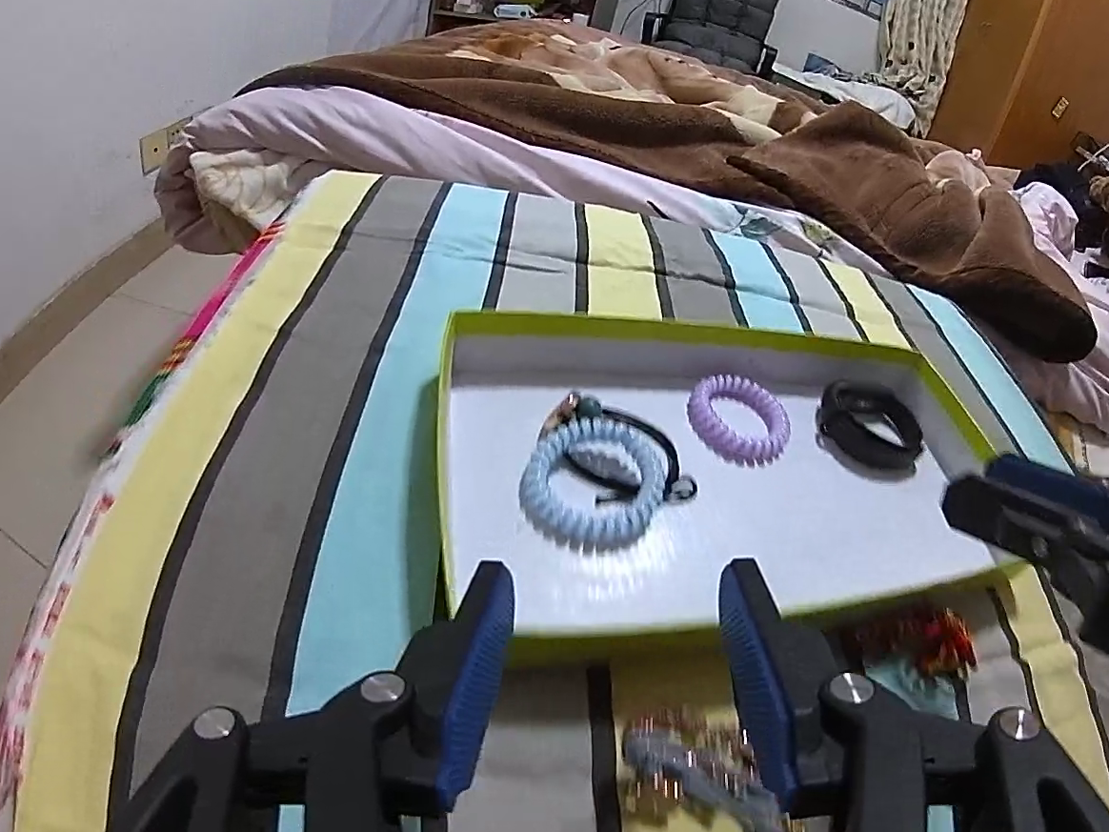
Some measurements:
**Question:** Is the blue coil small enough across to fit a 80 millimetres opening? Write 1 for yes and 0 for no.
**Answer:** 1

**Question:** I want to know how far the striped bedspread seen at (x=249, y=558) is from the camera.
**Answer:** 173 millimetres

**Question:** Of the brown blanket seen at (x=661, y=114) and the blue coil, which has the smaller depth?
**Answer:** the blue coil

